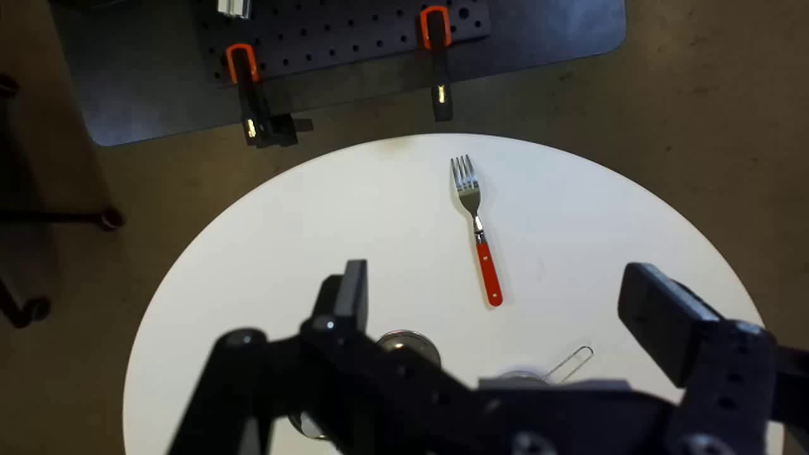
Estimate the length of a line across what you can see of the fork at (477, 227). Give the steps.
True size: about 19.2 cm
Edge pixels: (459, 157), (497, 305)
Size in pixels = sqrt((497 - 459)^2 + (305 - 157)^2) = 153 px
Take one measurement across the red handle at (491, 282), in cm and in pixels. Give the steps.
True size: about 8.4 cm
Edge pixels: (481, 243), (497, 306)
Size in pixels = sqrt((497 - 481)^2 + (306 - 243)^2) = 65 px
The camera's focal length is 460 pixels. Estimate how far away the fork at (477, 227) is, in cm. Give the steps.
Depth = focal length * true size / size in pixels = 460 * 19.2 / 153 = 57.7 cm
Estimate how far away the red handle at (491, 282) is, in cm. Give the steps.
Depth = focal length * true size / size in pixels = 460 * 8.4 / 65 = 59.4 cm
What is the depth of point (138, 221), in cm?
143.0
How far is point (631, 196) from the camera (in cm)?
56.4
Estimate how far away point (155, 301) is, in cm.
62.9
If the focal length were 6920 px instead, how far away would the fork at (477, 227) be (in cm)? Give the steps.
Depth = focal length * true size / size in pixels = 6920 * 19.2 / 153 = 868.4 cm
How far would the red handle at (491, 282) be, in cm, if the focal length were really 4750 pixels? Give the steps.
Depth = focal length * true size / size in pixels = 4750 * 8.4 / 65 = 613.8 cm
